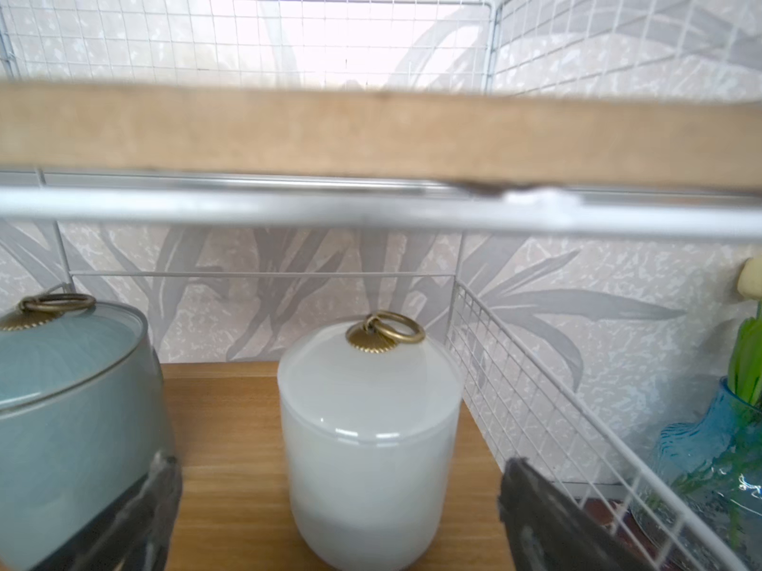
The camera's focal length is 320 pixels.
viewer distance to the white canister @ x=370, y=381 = 11.5 cm.
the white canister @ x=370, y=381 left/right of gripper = Right.
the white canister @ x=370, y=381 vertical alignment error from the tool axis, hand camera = Up: 0.9 cm.
